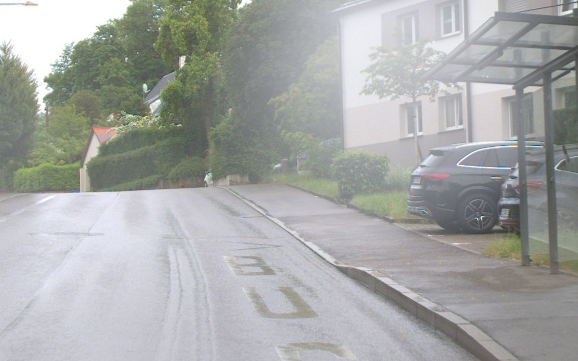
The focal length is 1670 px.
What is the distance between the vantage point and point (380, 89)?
46844mm

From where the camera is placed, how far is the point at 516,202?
83.5ft

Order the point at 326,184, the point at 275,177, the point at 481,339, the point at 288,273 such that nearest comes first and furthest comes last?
the point at 481,339 < the point at 288,273 < the point at 326,184 < the point at 275,177

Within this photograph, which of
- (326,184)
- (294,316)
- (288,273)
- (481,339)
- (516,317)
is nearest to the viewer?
(481,339)

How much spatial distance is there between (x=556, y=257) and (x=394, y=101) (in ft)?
105

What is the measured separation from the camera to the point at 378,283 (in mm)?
20609

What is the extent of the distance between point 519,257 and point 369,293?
4696 millimetres

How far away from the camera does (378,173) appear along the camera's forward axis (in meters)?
42.9

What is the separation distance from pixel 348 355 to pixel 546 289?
4.54 metres

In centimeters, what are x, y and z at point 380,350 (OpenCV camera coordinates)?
(76, 139, 1372)

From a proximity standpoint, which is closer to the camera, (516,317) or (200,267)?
(516,317)

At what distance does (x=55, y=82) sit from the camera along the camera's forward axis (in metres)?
70.3

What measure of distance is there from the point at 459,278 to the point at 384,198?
60.5 feet

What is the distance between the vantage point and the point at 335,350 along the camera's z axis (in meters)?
13.6

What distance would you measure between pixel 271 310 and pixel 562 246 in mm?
5702

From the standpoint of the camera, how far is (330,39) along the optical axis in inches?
2604

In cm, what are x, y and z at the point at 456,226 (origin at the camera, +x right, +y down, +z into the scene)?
(312, 86, 3109)

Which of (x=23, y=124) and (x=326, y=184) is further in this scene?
(x=23, y=124)

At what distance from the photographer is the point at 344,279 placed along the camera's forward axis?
842 inches

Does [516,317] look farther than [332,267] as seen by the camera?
No

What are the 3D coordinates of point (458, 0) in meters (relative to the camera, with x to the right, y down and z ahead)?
(5.05, -5.34, 49.85)

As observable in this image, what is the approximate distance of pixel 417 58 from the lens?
46.1 meters

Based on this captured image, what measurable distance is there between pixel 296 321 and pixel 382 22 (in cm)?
3854
